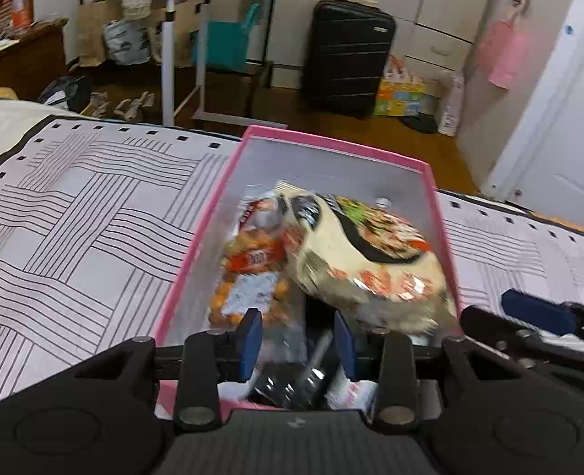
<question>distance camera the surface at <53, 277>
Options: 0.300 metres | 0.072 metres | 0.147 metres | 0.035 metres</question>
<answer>0.300 metres</answer>
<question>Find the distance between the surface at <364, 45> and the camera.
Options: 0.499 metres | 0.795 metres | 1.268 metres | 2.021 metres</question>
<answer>1.268 metres</answer>
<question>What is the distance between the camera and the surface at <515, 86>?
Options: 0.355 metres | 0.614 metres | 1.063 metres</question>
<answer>1.063 metres</answer>
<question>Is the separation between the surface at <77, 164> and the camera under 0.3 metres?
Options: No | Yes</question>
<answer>No</answer>
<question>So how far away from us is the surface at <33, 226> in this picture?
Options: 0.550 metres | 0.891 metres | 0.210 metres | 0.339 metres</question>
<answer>0.339 metres</answer>
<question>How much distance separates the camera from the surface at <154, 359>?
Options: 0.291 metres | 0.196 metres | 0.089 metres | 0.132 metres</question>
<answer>0.089 metres</answer>
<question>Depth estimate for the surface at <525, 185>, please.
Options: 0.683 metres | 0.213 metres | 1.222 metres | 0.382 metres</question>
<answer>1.222 metres</answer>
